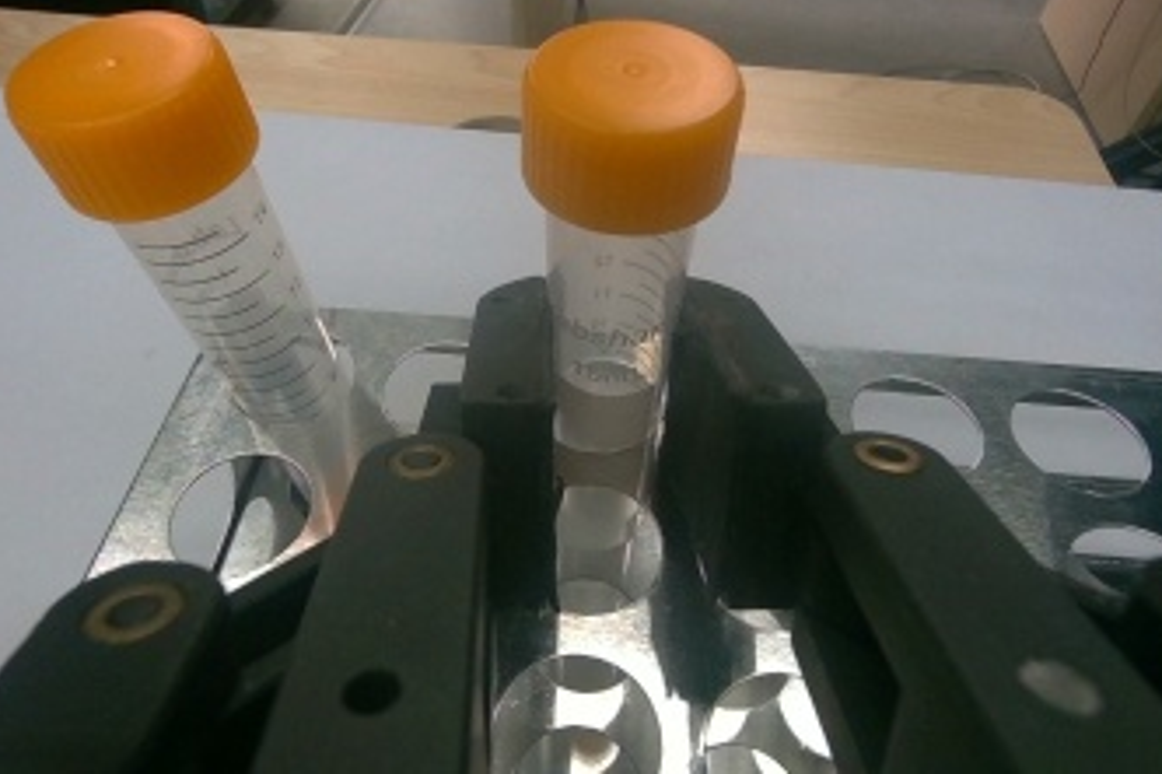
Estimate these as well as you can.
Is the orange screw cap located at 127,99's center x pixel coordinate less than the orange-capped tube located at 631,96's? Yes.
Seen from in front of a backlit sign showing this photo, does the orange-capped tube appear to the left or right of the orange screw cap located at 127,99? Right.
